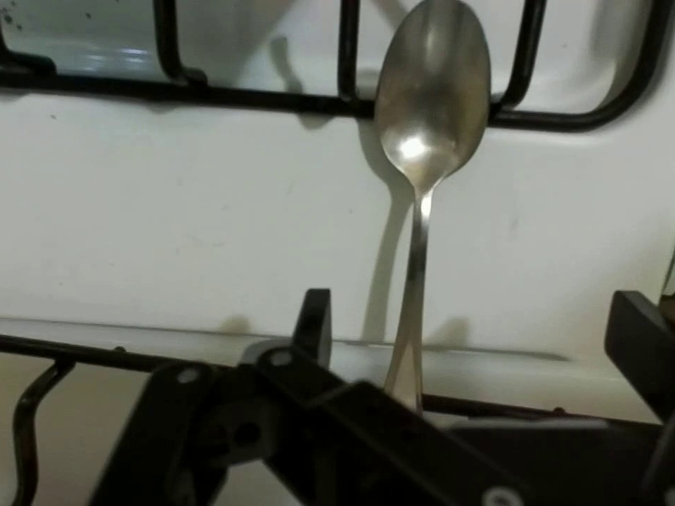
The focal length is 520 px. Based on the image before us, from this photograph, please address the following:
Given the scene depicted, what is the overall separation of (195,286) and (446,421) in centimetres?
12.4

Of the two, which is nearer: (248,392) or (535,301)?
(248,392)

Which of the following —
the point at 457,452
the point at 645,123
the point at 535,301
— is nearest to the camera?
the point at 457,452

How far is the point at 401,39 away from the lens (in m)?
0.185

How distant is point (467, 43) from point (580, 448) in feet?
0.462

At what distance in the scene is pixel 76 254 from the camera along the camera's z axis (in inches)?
8.82

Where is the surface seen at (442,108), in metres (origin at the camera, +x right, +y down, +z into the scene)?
(0.037, -0.051, 0.182)

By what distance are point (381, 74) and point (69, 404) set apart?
0.604 feet

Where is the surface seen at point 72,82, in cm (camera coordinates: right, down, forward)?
(-9.9, -6.4, 20.1)

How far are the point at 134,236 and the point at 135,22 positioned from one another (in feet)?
0.278

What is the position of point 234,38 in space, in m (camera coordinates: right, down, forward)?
(-0.040, -0.085, 0.207)

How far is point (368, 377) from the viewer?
0.754ft

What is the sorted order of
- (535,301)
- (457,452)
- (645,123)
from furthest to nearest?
(535,301) > (645,123) > (457,452)

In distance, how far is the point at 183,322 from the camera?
231 mm

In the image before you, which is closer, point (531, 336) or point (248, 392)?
point (248, 392)

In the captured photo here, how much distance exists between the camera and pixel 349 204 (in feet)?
0.690

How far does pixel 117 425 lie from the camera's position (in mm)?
225

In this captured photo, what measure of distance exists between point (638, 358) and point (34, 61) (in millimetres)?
222

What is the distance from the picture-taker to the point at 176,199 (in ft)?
0.702

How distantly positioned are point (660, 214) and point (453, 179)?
0.279ft

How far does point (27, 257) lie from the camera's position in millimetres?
226

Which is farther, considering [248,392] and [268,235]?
[268,235]

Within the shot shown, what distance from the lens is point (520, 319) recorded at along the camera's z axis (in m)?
0.222
